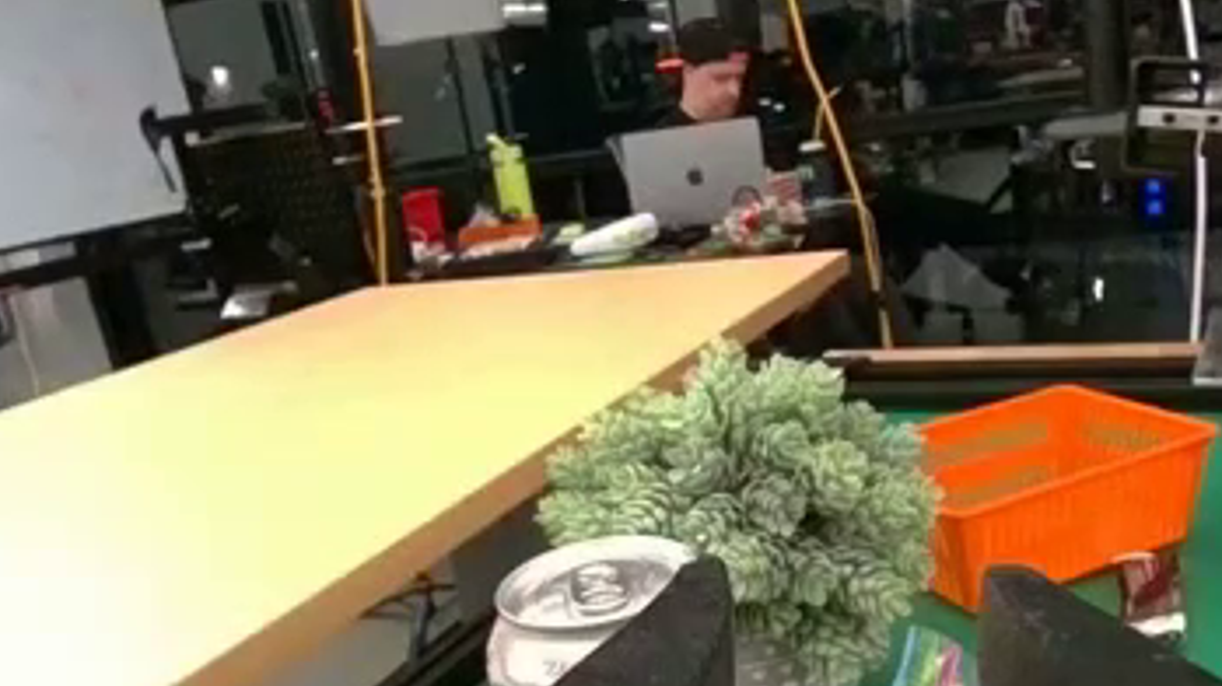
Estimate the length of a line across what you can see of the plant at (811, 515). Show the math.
Physical span ≈ 13.0 cm
Opposite edges: (607, 411), (926, 573)
Span in the image = √((926 − 607)² + (573 − 411)²) = 358 px
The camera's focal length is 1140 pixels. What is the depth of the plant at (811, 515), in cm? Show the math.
Depth = focal length × physical span / span in the image = 1140 × 13.0 / 358 = 41.4 cm
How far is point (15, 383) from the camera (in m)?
3.63
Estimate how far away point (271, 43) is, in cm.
365.4
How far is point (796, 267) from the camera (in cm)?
121.3
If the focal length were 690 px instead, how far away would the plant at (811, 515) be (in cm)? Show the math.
Depth = focal length × physical span / span in the image = 690 × 13.0 / 358 = 25.1 cm
